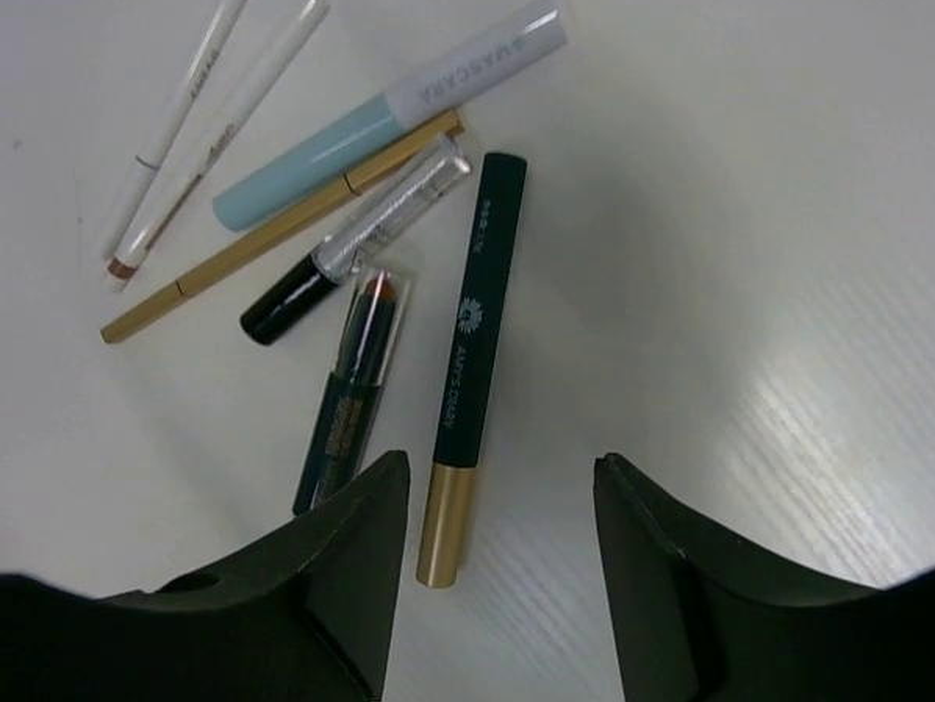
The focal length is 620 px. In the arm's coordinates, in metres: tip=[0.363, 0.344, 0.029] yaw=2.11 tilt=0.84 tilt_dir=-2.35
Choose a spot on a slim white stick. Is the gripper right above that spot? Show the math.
Slim white stick: at (290, 38)
Spot straight below the gripper: (537, 439)
Error right in the image ≈ -0.082 m
Error up in the image ≈ 0.130 m
Image right, in the arm's axes = (cos(yaw), sin(yaw)) = (cos(2.11), sin(2.11)) = (-0.513, 0.858)
Image up, in the arm's axes = (-sin(yaw), cos(yaw)) = (-0.858, -0.513)
Move = error right · image right + error up · image up = -0.082 · (-0.513, 0.858) + 0.130 · (-0.858, -0.513) = (-0.069, -0.137) m
Target = tip + move = (0.363, 0.344) + (-0.069, -0.137) = (0.294, 0.207) m
Distance to move = √((-0.069)² + (-0.137)²) = 0.153 m
Lined up (within 0.02 m)? 0.153 ≥ 0.02, so no
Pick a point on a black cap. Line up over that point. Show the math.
Black cap: at (304, 288)
Spot straight below the gripper: (537, 439)
Error right in the image ≈ -0.074 m
Error up in the image ≈ 0.048 m
Image right, in the arm's axes = (cos(yaw), sin(yaw)) = (cos(2.11), sin(2.11)) = (-0.513, 0.858)
Image up, in the arm's axes = (-sin(yaw), cos(yaw)) = (-0.858, -0.513)
Move = error right · image right + error up · image up = -0.074 · (-0.513, 0.858) + 0.048 · (-0.858, -0.513) = (-0.003, -0.088) m
Target = tip + move = (0.363, 0.344) + (-0.003, -0.088) = (0.360, 0.256) m
Distance to move = √((-0.003)² + (-0.088)²) = 0.088 m
Lined up before moving (within 0.02 m)? 0.088 ≥ 0.02, so no
